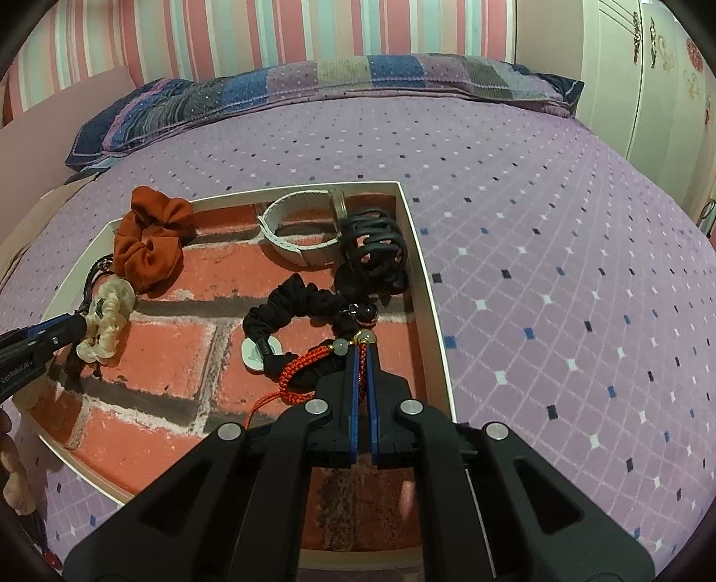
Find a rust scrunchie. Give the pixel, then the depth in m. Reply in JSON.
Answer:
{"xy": [147, 251], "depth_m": 0.171}

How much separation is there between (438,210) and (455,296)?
101 millimetres

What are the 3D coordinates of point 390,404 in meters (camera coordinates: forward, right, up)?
(0.081, 0.010, -0.038)

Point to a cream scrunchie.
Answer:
[106, 318]

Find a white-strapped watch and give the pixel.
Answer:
[300, 241]

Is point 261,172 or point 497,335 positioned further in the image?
point 261,172

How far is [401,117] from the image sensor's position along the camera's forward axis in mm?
474

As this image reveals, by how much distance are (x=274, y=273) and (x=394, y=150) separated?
9.83 inches

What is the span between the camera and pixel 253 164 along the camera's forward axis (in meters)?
0.339

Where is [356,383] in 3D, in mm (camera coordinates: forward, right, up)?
(93, 0, -34)

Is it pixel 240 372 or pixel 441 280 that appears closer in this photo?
pixel 240 372

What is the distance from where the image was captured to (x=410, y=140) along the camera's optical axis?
0.365m

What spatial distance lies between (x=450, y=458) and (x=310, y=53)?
1575 millimetres

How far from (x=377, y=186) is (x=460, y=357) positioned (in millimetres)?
146

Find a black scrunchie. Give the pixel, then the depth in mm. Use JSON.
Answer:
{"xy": [286, 305], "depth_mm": 152}

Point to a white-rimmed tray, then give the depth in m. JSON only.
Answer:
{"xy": [419, 268], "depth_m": 0.148}

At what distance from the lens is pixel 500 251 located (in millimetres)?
193

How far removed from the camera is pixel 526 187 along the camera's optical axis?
26.4 cm

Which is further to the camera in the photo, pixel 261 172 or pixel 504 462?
pixel 261 172

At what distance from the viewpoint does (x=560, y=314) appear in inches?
5.86

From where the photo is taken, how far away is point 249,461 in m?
0.060

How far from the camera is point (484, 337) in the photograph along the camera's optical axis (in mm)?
146

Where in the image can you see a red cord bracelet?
(303,362)
